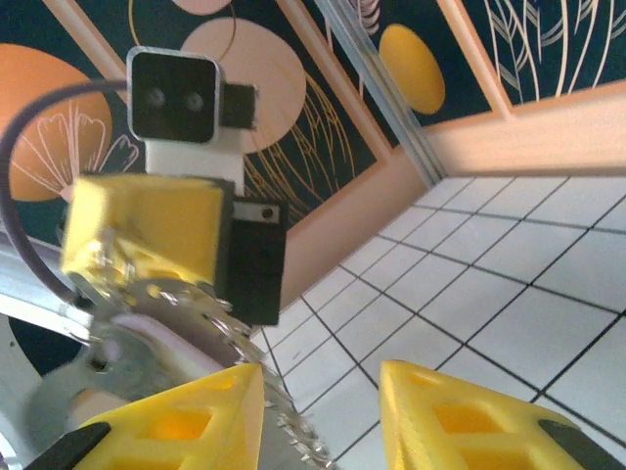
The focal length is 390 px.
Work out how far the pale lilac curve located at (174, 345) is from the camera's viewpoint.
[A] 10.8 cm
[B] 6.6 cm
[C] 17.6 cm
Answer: A
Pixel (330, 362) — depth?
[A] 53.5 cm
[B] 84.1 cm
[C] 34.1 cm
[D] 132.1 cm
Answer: A
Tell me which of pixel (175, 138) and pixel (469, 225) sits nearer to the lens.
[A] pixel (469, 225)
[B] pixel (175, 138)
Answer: B
